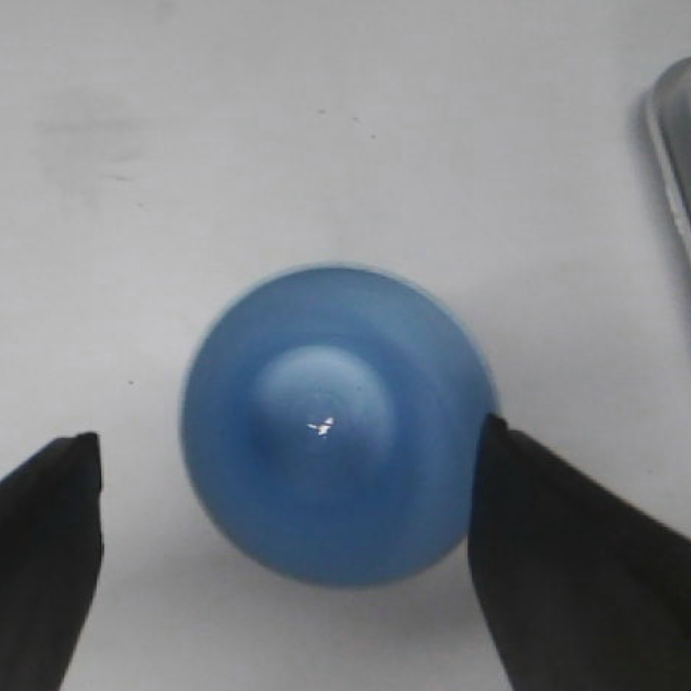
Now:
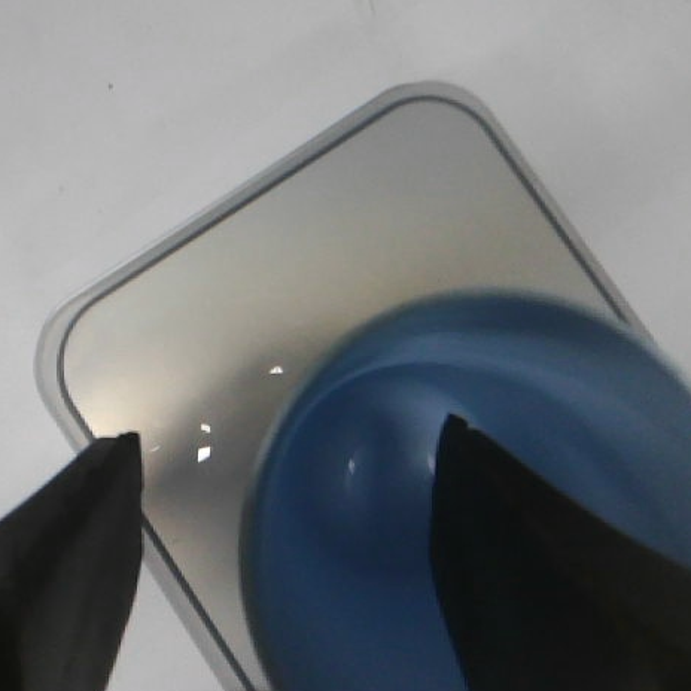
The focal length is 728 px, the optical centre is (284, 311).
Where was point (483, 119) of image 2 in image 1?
out of view
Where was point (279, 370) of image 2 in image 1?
out of view
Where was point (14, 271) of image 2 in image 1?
[617, 36]
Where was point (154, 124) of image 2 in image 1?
out of view
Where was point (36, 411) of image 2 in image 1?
[601, 145]
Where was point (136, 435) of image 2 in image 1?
on the gripper
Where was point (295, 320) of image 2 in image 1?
out of view
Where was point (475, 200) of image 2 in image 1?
out of view
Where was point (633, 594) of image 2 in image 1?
on the gripper
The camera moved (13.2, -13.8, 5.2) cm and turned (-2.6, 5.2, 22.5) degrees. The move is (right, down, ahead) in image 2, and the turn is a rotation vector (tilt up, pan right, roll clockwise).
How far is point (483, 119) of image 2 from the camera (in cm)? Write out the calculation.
In image 1: out of view, so can't triangulate
Depth by eye ≈ 23.7 cm
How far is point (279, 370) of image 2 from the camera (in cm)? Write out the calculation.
In image 1: out of view, so can't triangulate
Depth by eye ≈ 18.9 cm
